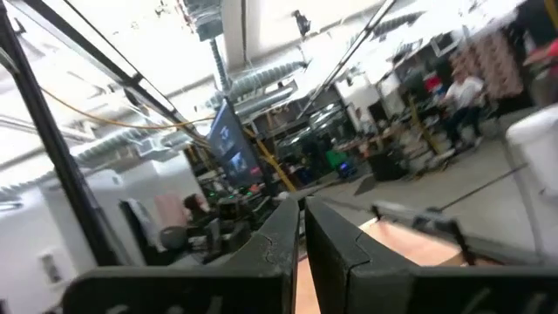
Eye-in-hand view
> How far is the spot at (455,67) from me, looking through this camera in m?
3.99 meters
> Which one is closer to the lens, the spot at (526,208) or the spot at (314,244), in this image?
The spot at (314,244)
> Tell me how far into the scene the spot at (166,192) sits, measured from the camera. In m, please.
4.24 meters
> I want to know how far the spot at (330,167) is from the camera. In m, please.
5.05 meters
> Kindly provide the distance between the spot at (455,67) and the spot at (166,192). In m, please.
4.59 meters
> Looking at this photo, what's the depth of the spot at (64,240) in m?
3.71 meters
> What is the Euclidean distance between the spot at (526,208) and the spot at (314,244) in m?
2.55 meters
